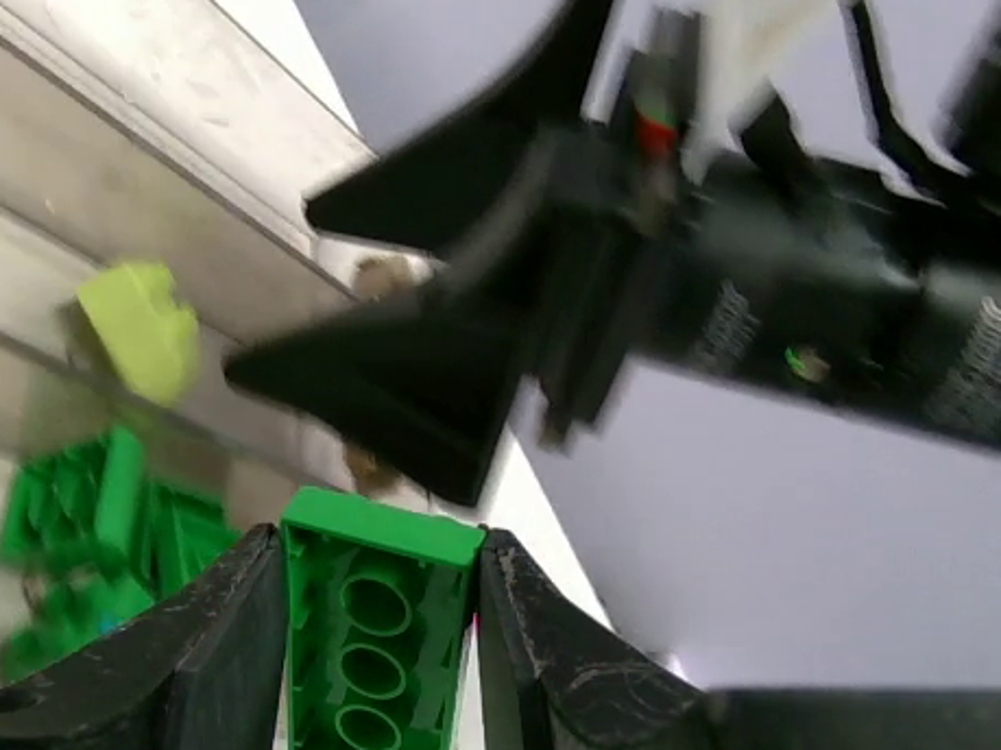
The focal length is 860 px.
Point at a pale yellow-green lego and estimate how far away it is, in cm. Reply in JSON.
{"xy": [147, 328], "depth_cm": 28.2}
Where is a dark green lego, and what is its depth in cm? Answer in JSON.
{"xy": [382, 578], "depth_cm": 13.4}
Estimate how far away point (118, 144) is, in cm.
25.2
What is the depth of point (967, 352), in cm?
19.1
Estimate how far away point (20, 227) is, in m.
0.276
